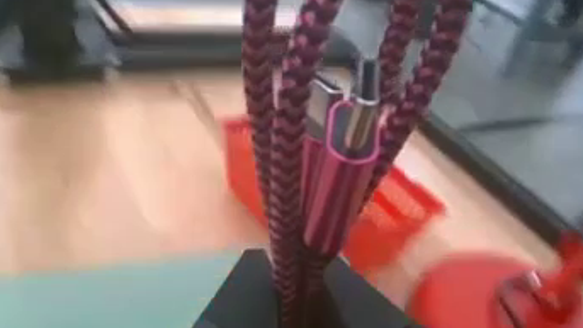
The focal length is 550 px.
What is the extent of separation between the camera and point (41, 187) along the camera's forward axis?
0.417m

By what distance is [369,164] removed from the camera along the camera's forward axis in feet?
0.255

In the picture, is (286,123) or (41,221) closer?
(286,123)

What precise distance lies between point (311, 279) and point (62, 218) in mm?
352

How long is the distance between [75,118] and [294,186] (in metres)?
0.475

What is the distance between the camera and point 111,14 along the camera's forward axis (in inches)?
25.79

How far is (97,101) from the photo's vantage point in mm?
543

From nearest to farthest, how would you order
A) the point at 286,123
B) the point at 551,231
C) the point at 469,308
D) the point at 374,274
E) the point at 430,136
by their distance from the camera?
the point at 286,123 → the point at 469,308 → the point at 374,274 → the point at 551,231 → the point at 430,136

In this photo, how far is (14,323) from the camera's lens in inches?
10.72

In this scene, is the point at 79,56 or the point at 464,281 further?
the point at 79,56

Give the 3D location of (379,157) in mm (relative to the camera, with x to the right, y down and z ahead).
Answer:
(13, -1, 82)

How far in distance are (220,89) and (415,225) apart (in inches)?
11.95

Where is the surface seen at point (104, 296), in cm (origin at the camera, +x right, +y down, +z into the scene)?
(-10.2, 7.2, 28.9)

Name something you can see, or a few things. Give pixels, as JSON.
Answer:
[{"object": "pink braided cable", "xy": [352, 9]}]

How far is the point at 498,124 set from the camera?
3070 millimetres

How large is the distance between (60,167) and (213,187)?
0.421 feet

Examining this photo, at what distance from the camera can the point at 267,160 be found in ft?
0.266

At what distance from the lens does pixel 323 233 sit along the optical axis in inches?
3.28
